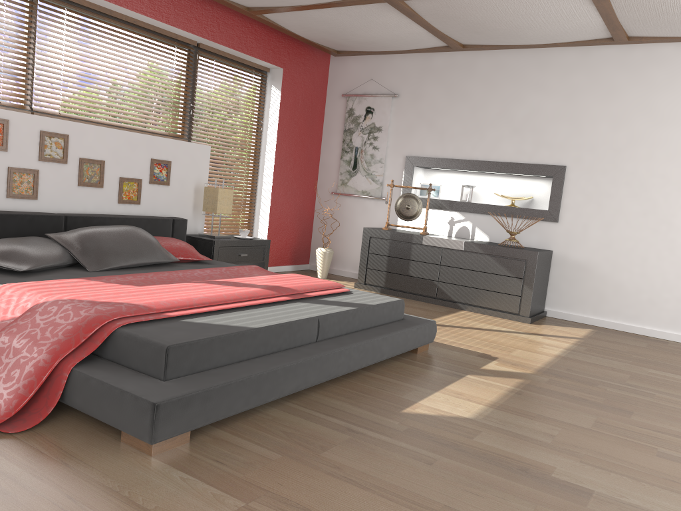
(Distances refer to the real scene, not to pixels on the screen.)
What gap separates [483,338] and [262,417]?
2.29 m

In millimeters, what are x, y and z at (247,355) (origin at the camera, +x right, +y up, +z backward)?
(-382, -412, -2426)

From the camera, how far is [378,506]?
1.74 meters

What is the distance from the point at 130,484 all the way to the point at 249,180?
15.1 ft

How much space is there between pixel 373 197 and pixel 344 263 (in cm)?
82

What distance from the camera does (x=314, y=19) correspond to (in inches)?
198

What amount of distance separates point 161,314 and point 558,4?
3400 millimetres

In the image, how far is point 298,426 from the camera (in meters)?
2.27

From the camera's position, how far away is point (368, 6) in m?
4.60

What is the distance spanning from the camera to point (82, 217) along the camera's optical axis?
404 cm

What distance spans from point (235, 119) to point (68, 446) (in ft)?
14.3

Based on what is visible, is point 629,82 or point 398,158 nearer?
point 629,82

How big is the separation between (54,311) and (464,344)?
2559 mm

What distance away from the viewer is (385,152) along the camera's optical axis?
6255 millimetres

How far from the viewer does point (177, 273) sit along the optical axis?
3.40 m

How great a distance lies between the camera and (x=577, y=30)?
4558mm

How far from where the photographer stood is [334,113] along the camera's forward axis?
6.61m

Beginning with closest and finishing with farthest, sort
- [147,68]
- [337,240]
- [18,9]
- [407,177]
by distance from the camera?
[18,9] < [147,68] < [407,177] < [337,240]

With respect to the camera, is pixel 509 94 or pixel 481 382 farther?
pixel 509 94

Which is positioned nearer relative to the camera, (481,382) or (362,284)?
(481,382)

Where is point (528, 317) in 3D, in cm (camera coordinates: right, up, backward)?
(157, -52, -493)

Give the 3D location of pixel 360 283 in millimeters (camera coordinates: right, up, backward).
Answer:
(194, -273, -5834)

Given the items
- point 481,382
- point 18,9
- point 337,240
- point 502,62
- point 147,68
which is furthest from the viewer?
point 337,240
